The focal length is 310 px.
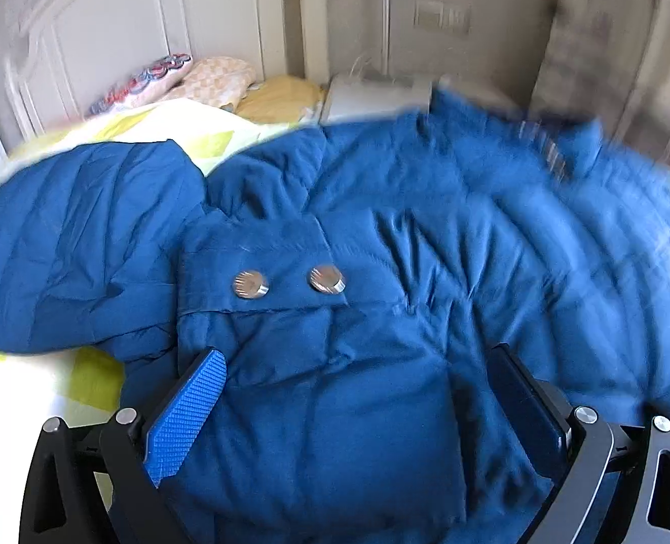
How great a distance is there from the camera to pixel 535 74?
718 mm

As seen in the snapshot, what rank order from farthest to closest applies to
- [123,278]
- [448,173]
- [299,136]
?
1. [299,136]
2. [448,173]
3. [123,278]

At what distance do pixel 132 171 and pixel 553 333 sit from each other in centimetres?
23.2

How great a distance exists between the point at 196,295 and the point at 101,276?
57 mm

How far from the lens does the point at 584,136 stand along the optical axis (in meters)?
0.204

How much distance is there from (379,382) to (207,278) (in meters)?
0.080

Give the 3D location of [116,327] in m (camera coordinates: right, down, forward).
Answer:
(-0.096, 0.025, 0.112)

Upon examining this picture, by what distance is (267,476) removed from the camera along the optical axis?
8.8 cm

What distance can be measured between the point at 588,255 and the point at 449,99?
0.623ft

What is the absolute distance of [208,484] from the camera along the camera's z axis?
0.284 feet

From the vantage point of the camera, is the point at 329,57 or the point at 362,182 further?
the point at 329,57

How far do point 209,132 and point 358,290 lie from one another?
25.1cm

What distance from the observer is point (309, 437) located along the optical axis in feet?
0.310

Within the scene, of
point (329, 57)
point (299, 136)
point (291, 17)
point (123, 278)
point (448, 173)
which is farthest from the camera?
point (329, 57)

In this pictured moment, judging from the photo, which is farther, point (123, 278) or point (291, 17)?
point (291, 17)

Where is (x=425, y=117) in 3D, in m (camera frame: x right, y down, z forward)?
(0.075, -0.131, 0.235)

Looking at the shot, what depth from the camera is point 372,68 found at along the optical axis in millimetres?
789

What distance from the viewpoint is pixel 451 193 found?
6.84 inches

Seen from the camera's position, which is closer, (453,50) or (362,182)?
(362,182)

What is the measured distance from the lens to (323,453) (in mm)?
92

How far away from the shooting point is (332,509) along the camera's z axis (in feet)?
0.273

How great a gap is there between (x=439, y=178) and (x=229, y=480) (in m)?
0.196

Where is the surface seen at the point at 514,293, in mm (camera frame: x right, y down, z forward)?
(79, 10, 123)
